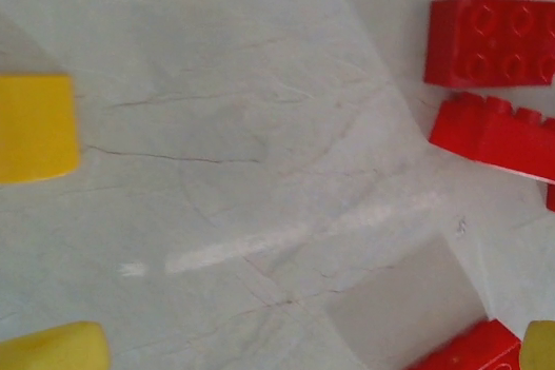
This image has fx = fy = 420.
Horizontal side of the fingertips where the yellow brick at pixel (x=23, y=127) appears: left
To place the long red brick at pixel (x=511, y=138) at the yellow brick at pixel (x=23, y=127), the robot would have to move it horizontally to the left in the image.
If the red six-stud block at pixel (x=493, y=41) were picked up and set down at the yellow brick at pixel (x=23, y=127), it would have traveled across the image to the left.
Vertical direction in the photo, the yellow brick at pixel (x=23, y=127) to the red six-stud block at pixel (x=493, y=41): up.
